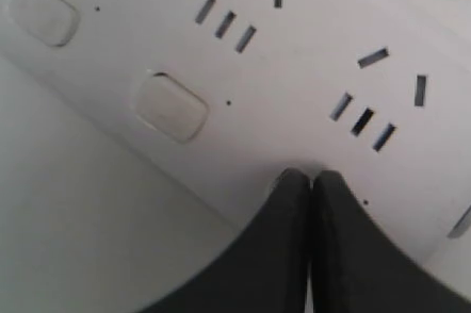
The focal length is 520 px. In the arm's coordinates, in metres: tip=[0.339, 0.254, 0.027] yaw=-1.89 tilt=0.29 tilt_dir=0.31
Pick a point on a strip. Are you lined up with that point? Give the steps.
Strip: pixel (285, 60)
Going straight down, the gripper lands at: (325, 197)
Gap right in the image ≈ -0.009 m
Gap up in the image ≈ 0.039 m
Image right, in the arm's axes = (cos(yaw), sin(yaw)) = (cos(-1.89), sin(-1.89)) = (-0.314, -0.949)
Image up, in the arm's axes = (-sin(yaw), cos(yaw)) = (0.949, -0.314)
Move = gap right * image right + gap up * image up = -0.009 * (-0.314, -0.949) + 0.039 * (0.949, -0.314) = (0.040, -0.004) m
New position = tip + move = (0.339, 0.254) + (0.040, -0.004) = (0.379, 0.250) m
Distance to move = sqrt(0.040^2 + (-0.004)^2) = 0.040 m
Lined up (within 0.02 m)? 0.040 >= 0.02, so no
